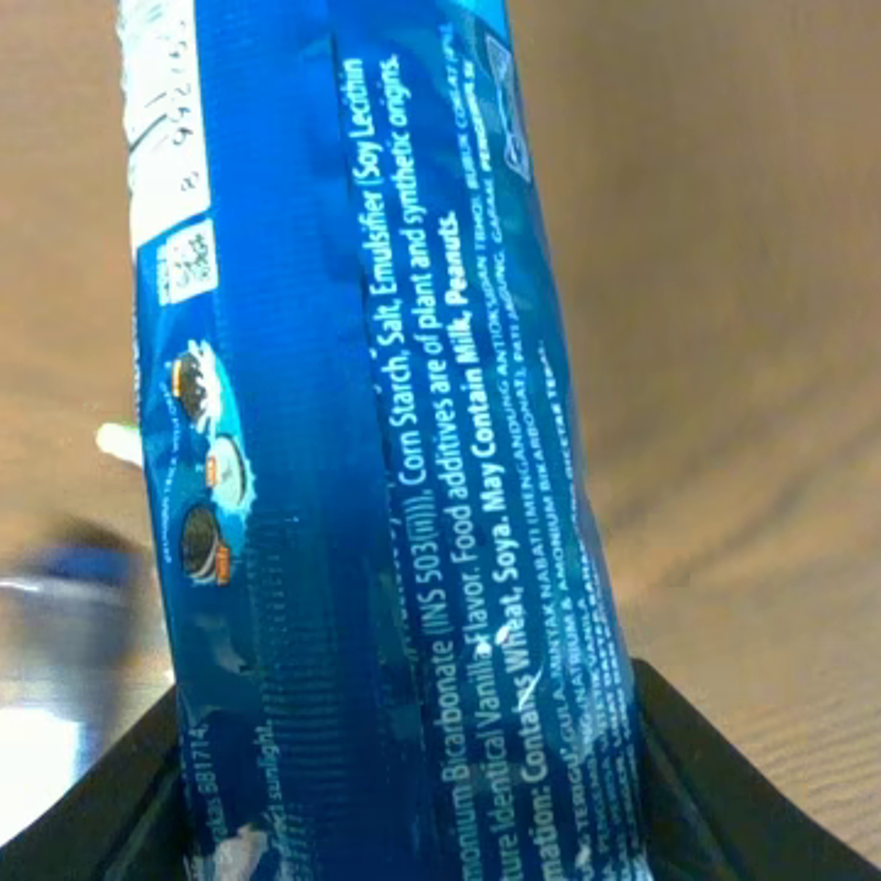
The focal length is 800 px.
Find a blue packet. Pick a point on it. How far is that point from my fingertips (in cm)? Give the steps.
Where the fingertips would meet: at (407, 728), depth: about 9.5 cm
Blue packet: at (402, 657), depth: about 6.2 cm
Forward = object depth - fingertip depth = 6.2 - 9.5 = -3.3 cm
Right of the fingertips: about 0.0 cm
Down from the fingertips: about -1.8 cm
Total distance = sqrt(forward^2 + right^2 + down^2) = sqrt((-3.3)^2 + 0.0^2 + (-1.8)^2) = 3.8 cm
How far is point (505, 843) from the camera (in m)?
0.061
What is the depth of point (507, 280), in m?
0.071
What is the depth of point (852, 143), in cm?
24.5
